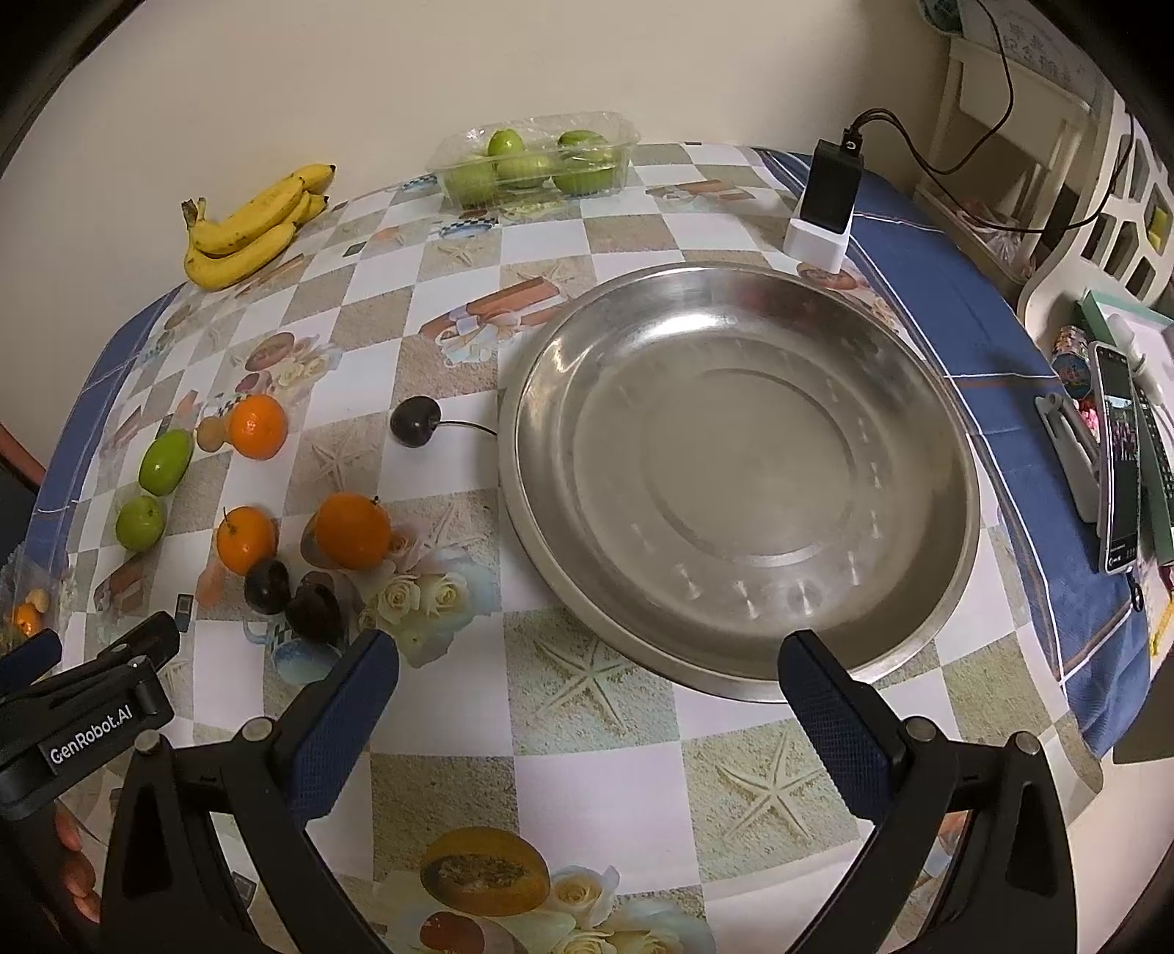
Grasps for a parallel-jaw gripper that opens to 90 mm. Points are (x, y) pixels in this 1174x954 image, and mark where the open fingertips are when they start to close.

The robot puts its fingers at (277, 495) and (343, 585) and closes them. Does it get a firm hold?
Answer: No

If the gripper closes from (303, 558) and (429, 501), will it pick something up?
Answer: Yes

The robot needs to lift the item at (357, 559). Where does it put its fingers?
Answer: [[319, 552], [412, 522]]

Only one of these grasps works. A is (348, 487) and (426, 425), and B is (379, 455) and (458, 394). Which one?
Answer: B

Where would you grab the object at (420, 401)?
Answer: [[382, 452], [459, 401]]

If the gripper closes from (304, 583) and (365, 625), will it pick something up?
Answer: Yes

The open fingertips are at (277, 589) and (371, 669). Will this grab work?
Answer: No

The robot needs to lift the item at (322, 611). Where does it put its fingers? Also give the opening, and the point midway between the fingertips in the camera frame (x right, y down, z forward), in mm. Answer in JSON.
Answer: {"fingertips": [[304, 582], [362, 638]], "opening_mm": 48, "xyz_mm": [-120, 49, 184]}

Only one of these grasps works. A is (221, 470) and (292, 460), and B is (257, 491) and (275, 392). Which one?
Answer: B

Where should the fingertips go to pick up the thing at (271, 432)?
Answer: [[237, 473], [296, 398]]

